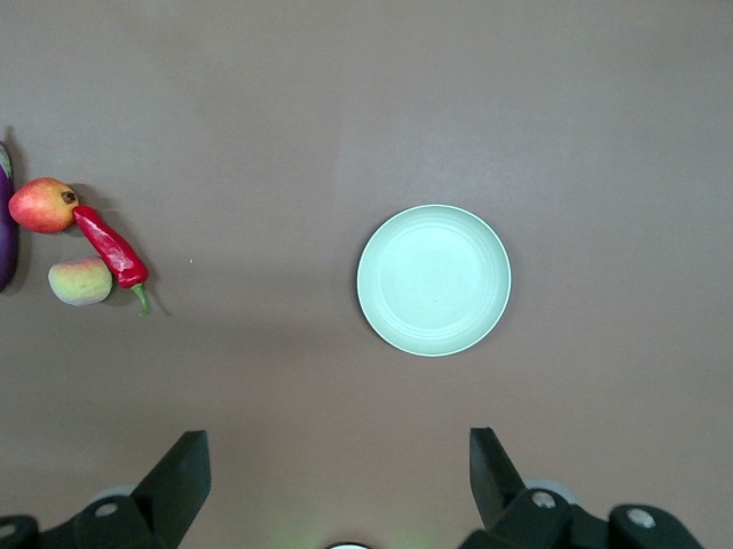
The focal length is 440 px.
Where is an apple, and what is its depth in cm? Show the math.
Pixel: (41, 205)
Endpoints: (32, 230), (57, 180)
Size in pixels = √((57 - 32)² + (230 - 180)²) = 56 px
True size ≈ 7.9 cm
Depth = focal length · true size / size in pixels = 440 · 7.9 / 56 = 62.1 cm
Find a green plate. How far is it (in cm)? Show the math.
Pixel: (433, 277)
Endpoints: (357, 280), (510, 280)
Size in pixels = 510 - 357 = 153 px
True size ≈ 22.2 cm
Depth = focal length · true size / size in pixels = 440 · 22.2 / 153 = 63.8 cm
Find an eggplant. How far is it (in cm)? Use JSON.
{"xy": [8, 228], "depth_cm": 65.0}
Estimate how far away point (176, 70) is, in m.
0.63
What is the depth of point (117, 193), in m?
0.66
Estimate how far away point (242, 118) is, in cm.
64.0
